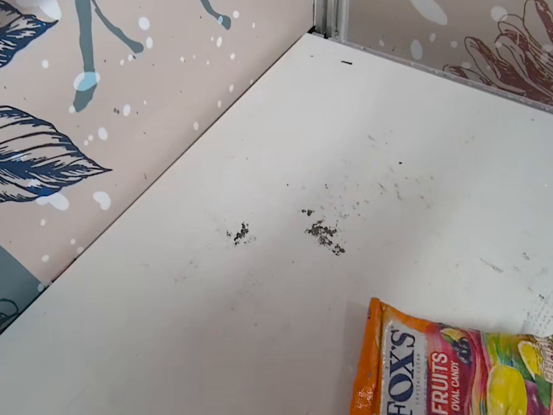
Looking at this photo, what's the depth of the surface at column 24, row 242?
Around 16.4 inches.
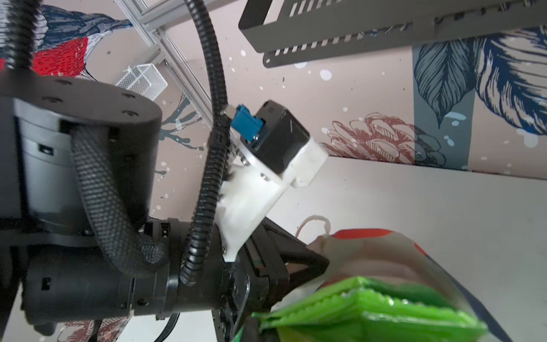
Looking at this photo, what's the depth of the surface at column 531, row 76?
Around 14.3 inches.
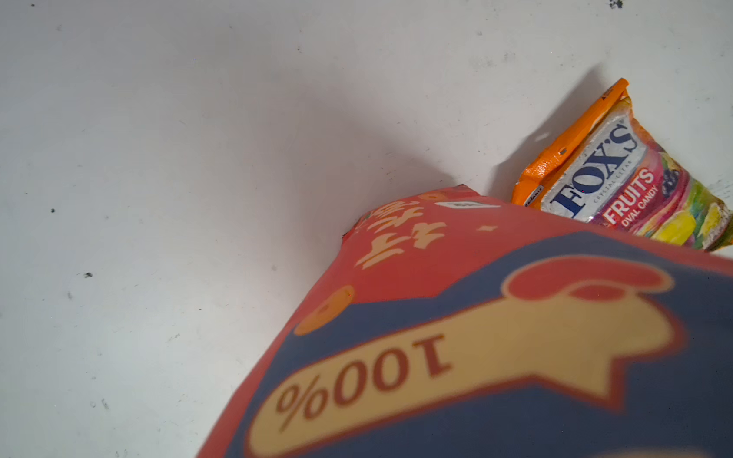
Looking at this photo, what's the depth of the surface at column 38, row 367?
Around 9.5 inches.
